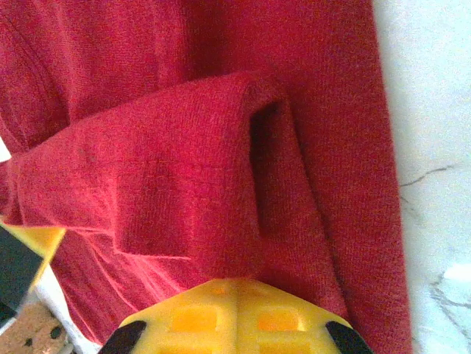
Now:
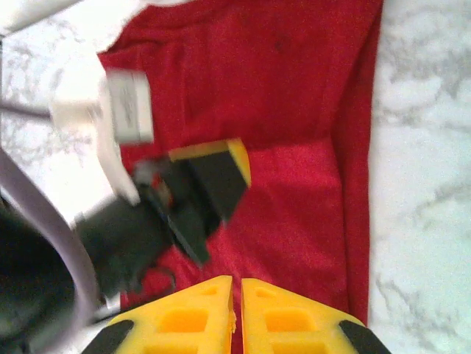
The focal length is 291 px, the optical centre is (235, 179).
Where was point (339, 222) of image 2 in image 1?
[289, 142]
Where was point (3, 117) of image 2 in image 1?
out of view
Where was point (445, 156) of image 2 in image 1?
out of view
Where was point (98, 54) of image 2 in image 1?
out of view
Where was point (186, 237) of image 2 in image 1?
moved
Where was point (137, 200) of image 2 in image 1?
out of view
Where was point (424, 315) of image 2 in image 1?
out of view
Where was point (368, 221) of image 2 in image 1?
[383, 121]
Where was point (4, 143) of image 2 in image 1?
out of view
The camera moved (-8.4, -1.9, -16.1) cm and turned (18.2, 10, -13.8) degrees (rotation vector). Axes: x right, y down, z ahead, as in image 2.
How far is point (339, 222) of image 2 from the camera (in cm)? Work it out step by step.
Match in image 1: (289, 142)
Lens distortion: small
Corrected for the turn = (289, 142) rotated by (-18.2, -10, 13.8) degrees = (234, 242)
Disparity in x = 234 − 339 = -105 px
Pixels from centre = 234 − 235 = -1 px
Depth = (focal length × move right − pixels from centre × move ahead) / disparity = (291 × (-8.4) − (-1) × (-16.1)) / (-105) = (-2444.4 − 16.1) / (-105) = -2460.5 / (-105) = 23.4 cm
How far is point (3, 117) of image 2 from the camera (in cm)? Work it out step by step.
Match in image 1: out of view, so can't triangulate
Depth ≈ 57.2 cm
